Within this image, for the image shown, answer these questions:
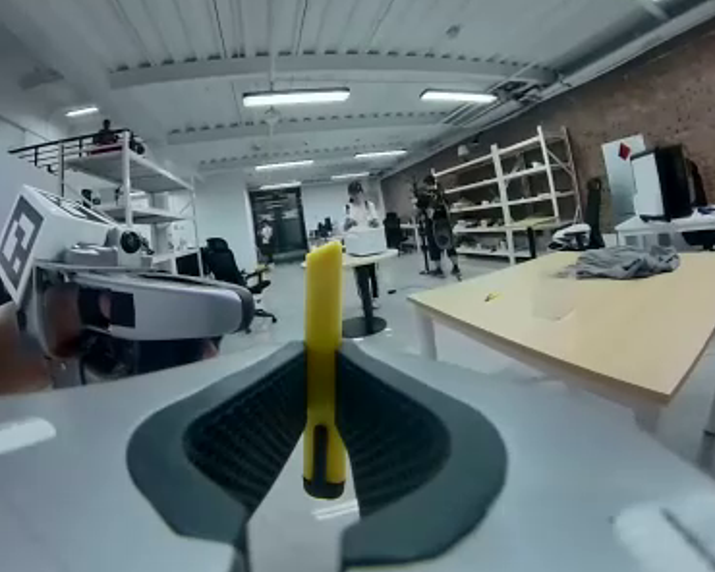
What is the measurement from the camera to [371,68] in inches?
103.20

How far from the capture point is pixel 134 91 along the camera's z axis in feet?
7.705

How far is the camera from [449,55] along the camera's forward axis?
9.144 ft

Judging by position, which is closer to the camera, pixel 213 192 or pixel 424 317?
pixel 424 317

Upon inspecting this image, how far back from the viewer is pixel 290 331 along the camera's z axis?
347.5 cm

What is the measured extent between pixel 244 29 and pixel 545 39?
357.5 centimetres

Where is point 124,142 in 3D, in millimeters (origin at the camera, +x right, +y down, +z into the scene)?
(-1791, -1001, 1641)

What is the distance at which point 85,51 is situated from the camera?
1.397m

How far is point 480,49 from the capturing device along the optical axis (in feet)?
8.785

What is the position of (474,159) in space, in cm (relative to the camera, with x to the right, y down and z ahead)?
(238.9, -240.7, 525.8)

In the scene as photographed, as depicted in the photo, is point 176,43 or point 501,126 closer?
point 176,43

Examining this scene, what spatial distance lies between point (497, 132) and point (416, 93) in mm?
2191

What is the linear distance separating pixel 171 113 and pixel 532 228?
5337 mm

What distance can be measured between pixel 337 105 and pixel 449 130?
2.644 meters

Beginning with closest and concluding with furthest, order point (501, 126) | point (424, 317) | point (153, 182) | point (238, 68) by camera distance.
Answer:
point (424, 317), point (238, 68), point (153, 182), point (501, 126)

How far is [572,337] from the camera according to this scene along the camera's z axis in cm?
68.1

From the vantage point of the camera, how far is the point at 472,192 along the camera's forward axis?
5.457 meters
